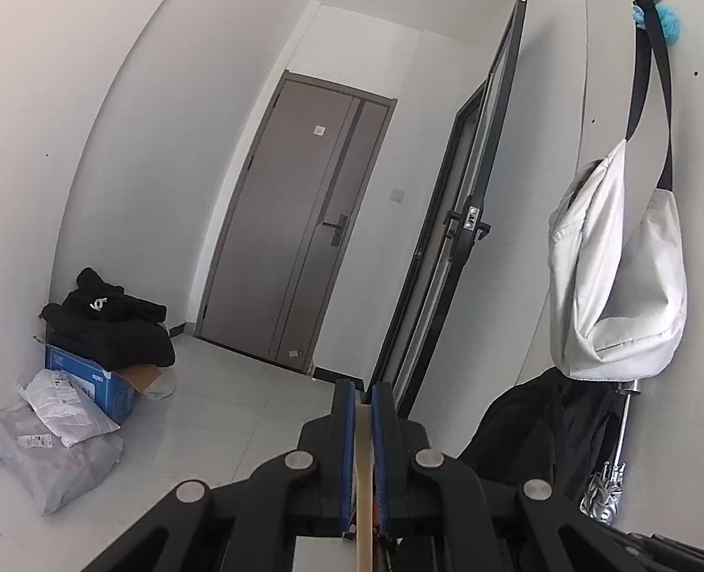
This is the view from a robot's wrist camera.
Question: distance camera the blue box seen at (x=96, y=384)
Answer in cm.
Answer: The camera is 83.2 cm from the blue box seen at (x=96, y=384).

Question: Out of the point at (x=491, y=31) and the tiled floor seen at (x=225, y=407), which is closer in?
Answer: Looks like the tiled floor seen at (x=225, y=407).

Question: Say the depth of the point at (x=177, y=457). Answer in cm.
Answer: It's 96.0 cm away.

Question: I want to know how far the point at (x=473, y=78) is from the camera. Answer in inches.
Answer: About 85.9 in from the camera.

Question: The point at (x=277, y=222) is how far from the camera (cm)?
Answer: That's 223.5 cm.

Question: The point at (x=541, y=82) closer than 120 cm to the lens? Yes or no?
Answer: Yes

